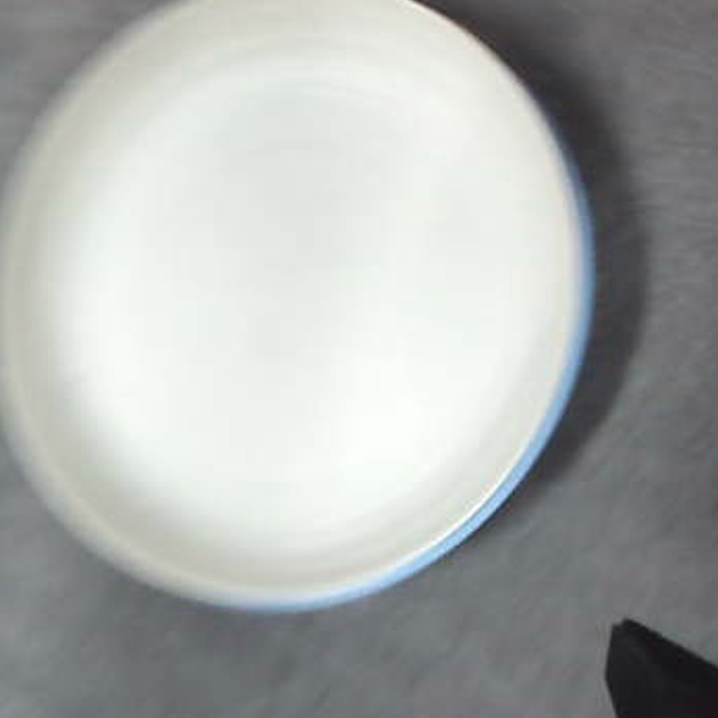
- The white plate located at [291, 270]: how do the jaws need to move on all three axes to get there? Use centimeters. Answer in JSON. Positive means left and up and forward.
- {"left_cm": -0.9, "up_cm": 0.6, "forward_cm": 21.7}
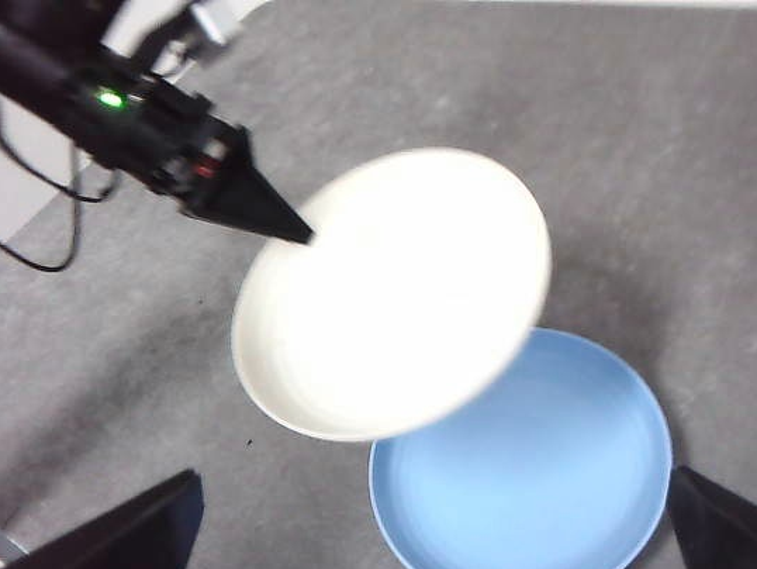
- The green light: how do the jaws need to move on all three axes to get there? Use centimeters. Answer in JSON. Positive means left and up and forward.
- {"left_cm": 17.1, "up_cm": 6.7, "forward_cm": 25.3}
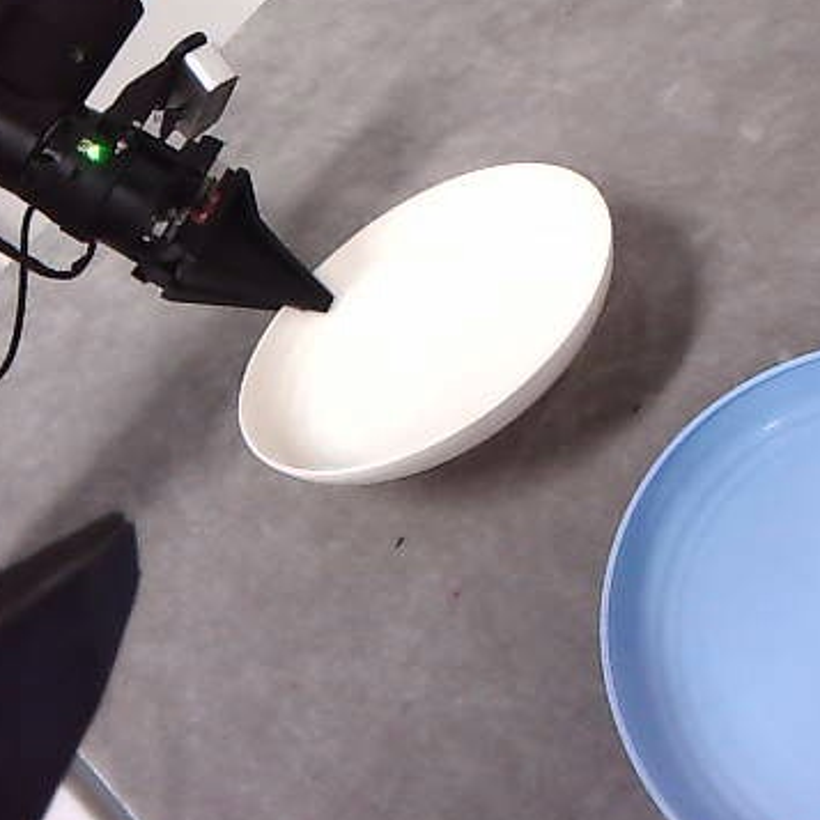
- The blue plate located at [782, 724]: how do the jaws need to move on all three axes to get there? Use centimeters. Answer in JSON. Count left and up and forward as positive.
- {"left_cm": -8.6, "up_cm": -18.3, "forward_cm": 16.3}
